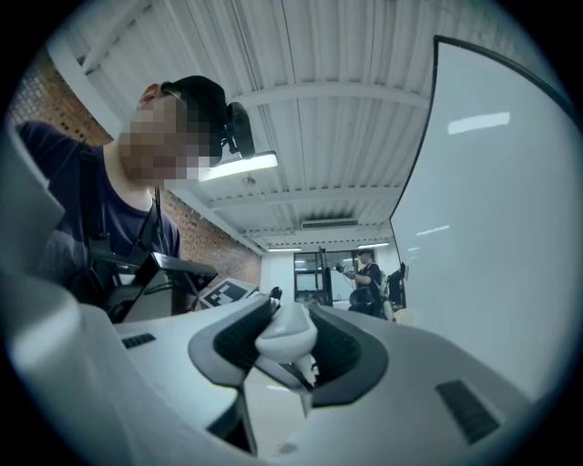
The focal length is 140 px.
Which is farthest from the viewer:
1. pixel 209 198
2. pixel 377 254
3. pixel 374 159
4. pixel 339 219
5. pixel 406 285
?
pixel 377 254

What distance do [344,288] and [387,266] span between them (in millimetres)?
1834

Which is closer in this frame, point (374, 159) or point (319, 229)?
point (374, 159)

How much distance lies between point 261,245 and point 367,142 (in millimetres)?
4267

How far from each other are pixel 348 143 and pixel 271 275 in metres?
4.80

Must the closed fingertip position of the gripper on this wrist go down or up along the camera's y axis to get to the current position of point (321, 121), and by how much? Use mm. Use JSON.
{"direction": "up", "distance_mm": 1351}

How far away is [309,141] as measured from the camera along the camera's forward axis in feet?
5.35

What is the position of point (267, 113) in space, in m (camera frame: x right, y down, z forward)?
(-0.255, -1.332, 1.272)

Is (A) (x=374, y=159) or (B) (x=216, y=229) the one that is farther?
(B) (x=216, y=229)

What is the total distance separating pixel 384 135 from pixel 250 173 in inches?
82.35

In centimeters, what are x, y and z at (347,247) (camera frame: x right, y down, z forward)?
(218.1, 63.7, 494.7)

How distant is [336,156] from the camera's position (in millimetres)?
1828

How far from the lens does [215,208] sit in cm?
283.1

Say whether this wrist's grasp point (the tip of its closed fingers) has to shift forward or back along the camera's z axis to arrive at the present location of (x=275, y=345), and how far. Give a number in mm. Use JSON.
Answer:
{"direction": "back", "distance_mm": 44}

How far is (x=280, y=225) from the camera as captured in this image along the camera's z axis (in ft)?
13.29

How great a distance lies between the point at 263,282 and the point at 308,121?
5.09m

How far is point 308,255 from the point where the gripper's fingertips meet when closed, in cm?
510.9

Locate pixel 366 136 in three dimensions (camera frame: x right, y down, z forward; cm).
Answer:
(102.4, -124.7, 148.3)

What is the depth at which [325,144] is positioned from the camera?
5.431 ft

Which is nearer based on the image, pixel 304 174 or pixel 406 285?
pixel 406 285

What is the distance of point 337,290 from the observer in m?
4.91

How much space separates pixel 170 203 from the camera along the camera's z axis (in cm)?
179.0

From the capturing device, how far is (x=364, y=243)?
15.782 ft

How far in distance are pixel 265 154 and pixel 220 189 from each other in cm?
161.8

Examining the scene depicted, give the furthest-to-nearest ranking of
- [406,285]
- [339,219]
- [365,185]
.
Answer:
[339,219] > [365,185] > [406,285]

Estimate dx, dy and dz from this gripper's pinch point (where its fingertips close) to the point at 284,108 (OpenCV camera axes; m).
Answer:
(-0.050, -1.405, 1.123)

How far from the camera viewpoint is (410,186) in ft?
1.99
